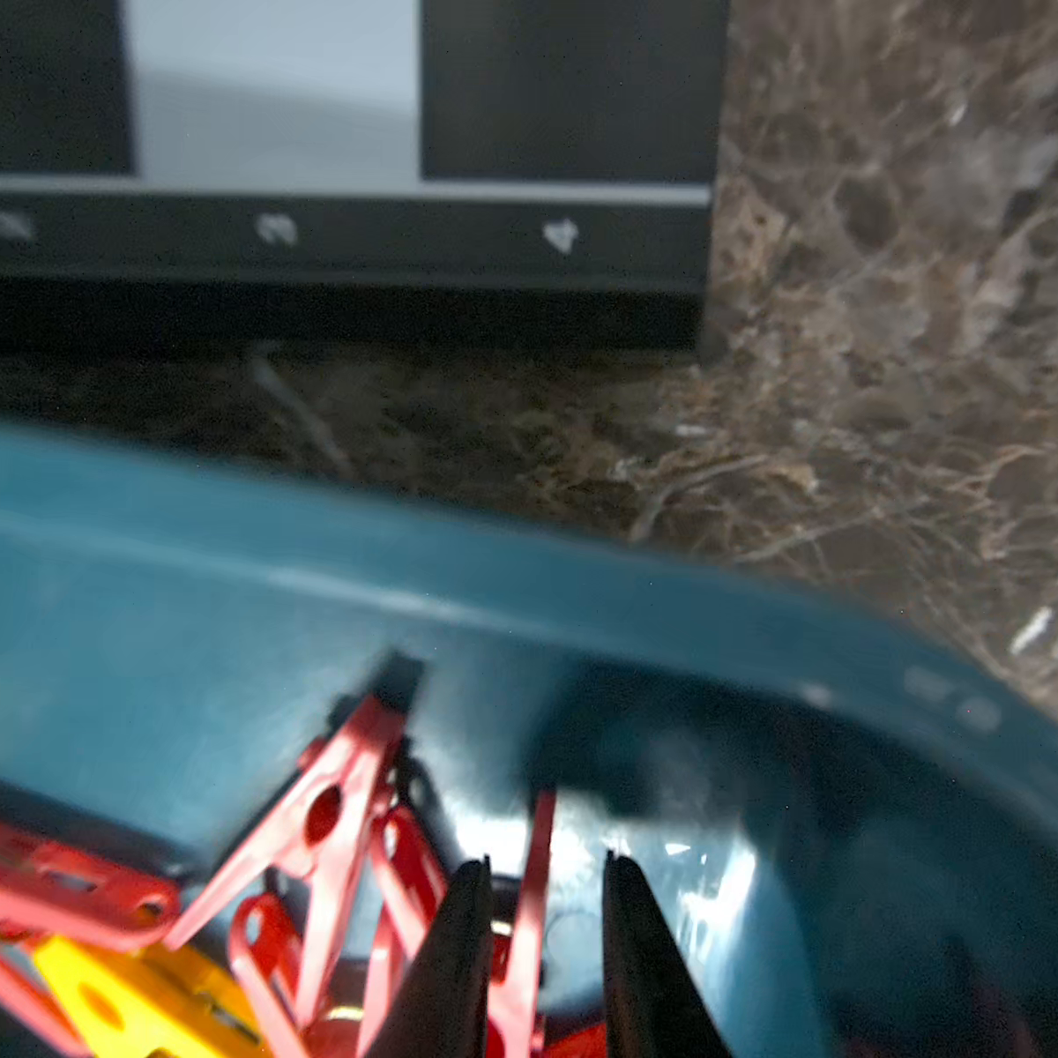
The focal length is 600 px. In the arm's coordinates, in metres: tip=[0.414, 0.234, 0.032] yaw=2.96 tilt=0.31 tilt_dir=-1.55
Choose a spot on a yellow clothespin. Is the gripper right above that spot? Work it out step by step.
Yellow clothespin: at (146, 1004)
Going straight down, the gripper lands at: (544, 868)
Gap right in the image ≈ -0.072 m
Gap up in the image ≈ -0.029 m
Image right, in the arm's axes = (cos(yaw), sin(yaw)) = (cos(2.96), sin(2.96)) = (-0.984, 0.181)
Image up, in the arm's axes = (-sin(yaw), cos(yaw)) = (-0.181, -0.984)
Move = gap right × image right + gap up × image up = -0.072 × (-0.984, 0.181) + (-0.029) × (-0.181, -0.984) = (0.076, 0.016) m
Target = tip + move = (0.414, 0.234) + (0.076, 0.016) = (0.490, 0.250) m
Distance to move = √(0.076² + 0.016²) = 0.078 m
Lined up (within 0.02 m)? 0.078 ≥ 0.02, so no
